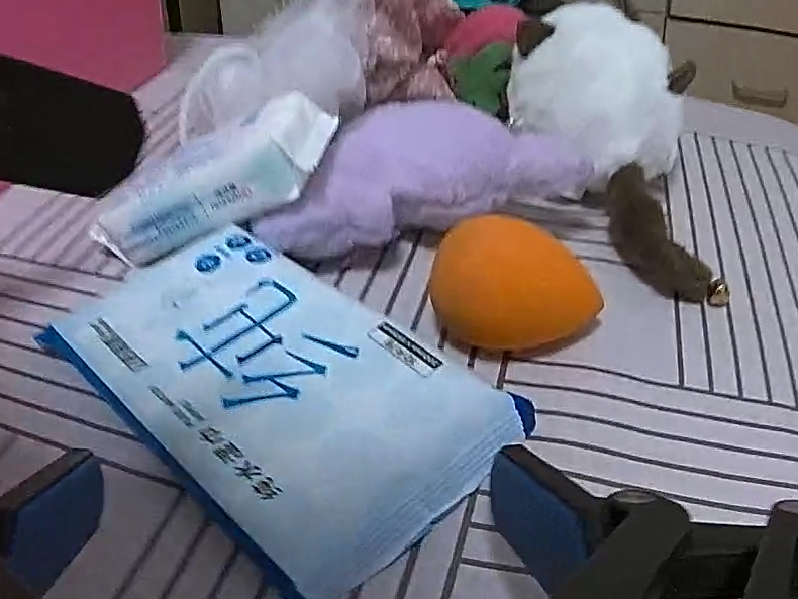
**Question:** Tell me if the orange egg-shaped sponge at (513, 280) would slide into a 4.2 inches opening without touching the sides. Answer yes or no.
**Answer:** Yes

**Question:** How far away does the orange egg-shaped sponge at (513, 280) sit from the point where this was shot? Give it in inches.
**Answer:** 7.9 inches

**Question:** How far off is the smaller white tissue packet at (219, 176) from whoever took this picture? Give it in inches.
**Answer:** 9.1 inches

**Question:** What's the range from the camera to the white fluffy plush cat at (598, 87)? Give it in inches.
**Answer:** 10.0 inches

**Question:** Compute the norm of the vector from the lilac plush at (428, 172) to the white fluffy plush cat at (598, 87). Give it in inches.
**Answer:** 3.1 inches

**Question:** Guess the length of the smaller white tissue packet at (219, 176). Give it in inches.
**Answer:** 3.6 inches

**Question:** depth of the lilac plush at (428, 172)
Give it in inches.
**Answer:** 9.5 inches

